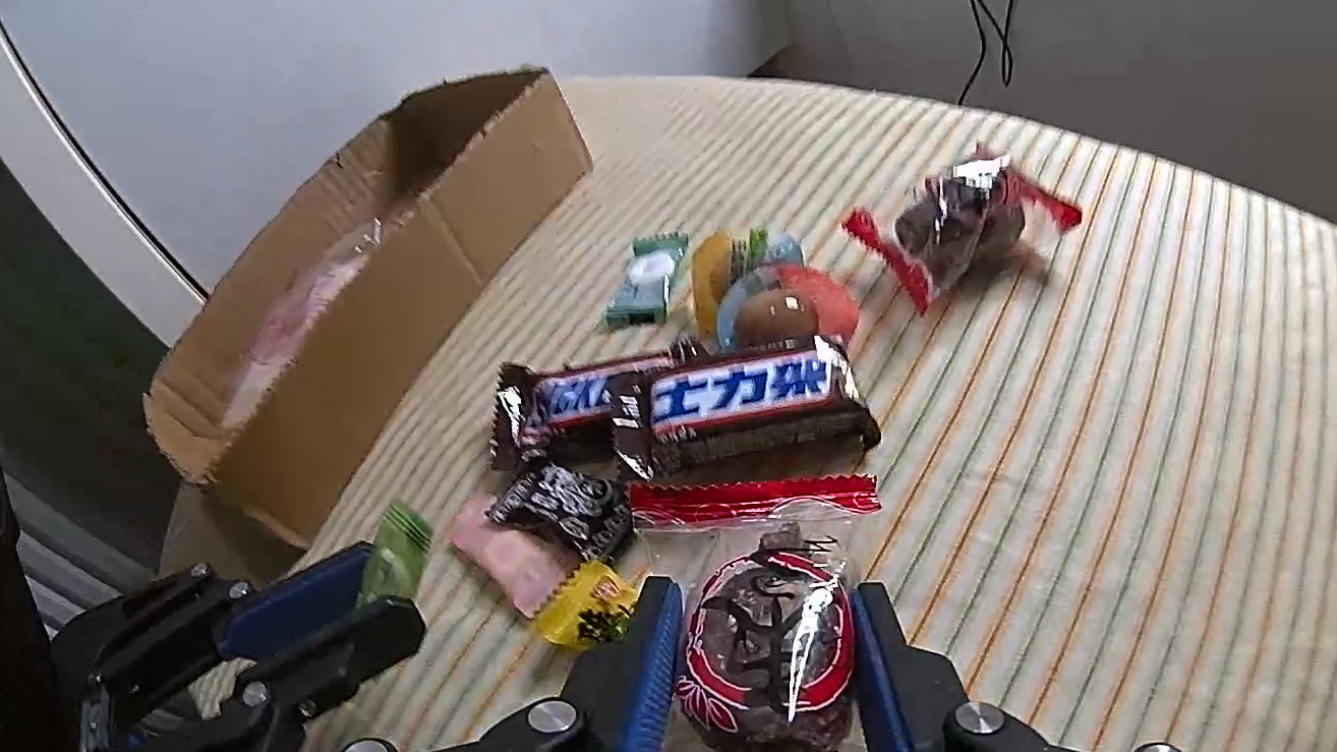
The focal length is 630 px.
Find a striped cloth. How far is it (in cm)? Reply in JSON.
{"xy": [1229, 488], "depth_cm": 14.6}
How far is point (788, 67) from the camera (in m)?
0.65
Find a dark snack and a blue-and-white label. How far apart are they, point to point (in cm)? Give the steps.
Dark snack: at (794, 392), depth ≈ 17.4 cm
Blue-and-white label: at (727, 392), depth ≈ 17.4 cm
Difference across the image ≈ 1.9 cm
Depth difference = 17.4 − 17.4 = 0.0 cm
Total distance = √(difference across the image² + depth difference²) = √(1.9² + 0.0²) = 1.9 cm
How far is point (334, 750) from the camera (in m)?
0.17
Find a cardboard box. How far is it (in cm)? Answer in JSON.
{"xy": [460, 171], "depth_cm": 23.3}
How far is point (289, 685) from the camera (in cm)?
10.8
